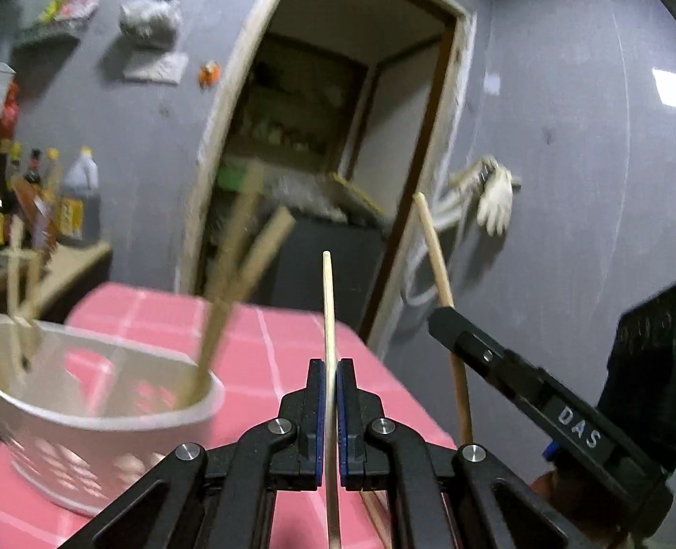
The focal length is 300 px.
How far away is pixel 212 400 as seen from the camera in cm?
14.1

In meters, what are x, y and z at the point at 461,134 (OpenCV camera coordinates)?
(0.454, -0.520, 0.933)

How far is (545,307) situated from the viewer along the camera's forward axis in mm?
642

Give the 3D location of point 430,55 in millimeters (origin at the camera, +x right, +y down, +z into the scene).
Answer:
(520, -1224, 1249)

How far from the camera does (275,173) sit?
79.36 inches

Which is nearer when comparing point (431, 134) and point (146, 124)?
point (146, 124)

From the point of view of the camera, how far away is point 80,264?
1.532ft

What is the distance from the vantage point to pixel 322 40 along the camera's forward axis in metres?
1.655

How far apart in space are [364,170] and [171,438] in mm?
1882

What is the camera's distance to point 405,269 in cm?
103.8

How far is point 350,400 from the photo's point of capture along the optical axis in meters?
0.091

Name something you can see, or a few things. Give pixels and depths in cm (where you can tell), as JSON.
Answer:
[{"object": "doorway", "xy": [350, 161], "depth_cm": 200.2}, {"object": "pink checked worktop", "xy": [277, 344], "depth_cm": 43.1}, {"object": "white perforated holder", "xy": [85, 430]}, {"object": "thin pale chopstick", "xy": [328, 305]}, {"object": "thicker chopstick", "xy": [431, 247]}]

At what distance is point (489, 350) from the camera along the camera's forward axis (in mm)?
121

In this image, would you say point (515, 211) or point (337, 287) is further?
point (337, 287)

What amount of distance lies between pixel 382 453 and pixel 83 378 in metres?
0.322

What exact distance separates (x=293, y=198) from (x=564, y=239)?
1.096 metres

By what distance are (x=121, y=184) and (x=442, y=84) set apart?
1139 millimetres

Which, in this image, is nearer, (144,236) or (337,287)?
(144,236)
